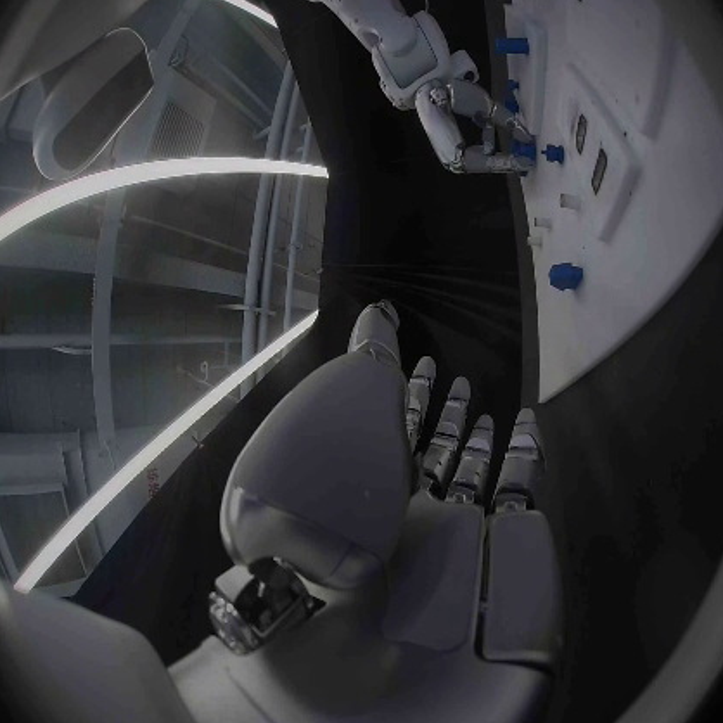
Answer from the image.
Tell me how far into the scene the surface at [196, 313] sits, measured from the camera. 6 ft
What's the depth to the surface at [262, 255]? 7 ft
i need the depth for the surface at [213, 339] 7 ft
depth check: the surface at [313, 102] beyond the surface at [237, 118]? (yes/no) no
